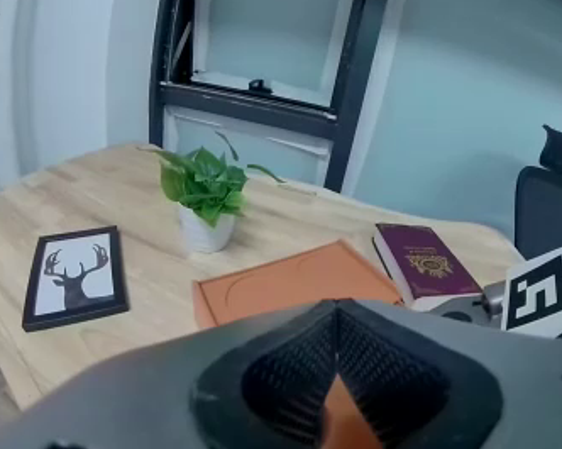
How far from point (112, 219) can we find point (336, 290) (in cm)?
47.5

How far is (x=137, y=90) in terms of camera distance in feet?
3.327

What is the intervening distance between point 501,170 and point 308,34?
3.540 ft

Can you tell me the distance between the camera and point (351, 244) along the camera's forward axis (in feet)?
1.837

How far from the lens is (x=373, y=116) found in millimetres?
940

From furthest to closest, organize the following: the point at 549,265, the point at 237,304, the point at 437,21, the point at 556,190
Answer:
the point at 437,21 → the point at 556,190 → the point at 237,304 → the point at 549,265

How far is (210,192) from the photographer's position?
16.95 inches

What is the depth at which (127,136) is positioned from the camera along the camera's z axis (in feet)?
3.529

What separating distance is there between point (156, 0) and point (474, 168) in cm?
161.4

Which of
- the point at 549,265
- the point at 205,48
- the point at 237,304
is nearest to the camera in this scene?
the point at 549,265

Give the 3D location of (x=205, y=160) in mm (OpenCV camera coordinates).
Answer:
(-139, -113, 455)

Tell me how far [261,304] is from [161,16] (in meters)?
1.260

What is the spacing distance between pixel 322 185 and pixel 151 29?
1061mm

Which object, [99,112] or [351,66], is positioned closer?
[351,66]

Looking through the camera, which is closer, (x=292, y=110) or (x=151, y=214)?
(x=151, y=214)

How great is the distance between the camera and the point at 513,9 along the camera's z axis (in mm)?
518

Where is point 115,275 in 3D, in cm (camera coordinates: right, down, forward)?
(-26.3, 8.7, 39.3)

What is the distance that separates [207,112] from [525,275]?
1.268 meters

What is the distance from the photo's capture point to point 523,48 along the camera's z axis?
0.581 metres

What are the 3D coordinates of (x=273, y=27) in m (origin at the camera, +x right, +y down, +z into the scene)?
(-0.068, -0.875, 0.954)

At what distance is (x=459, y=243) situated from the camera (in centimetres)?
59.8

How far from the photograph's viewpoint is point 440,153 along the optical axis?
92.4 centimetres

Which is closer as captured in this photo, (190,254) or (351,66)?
(190,254)
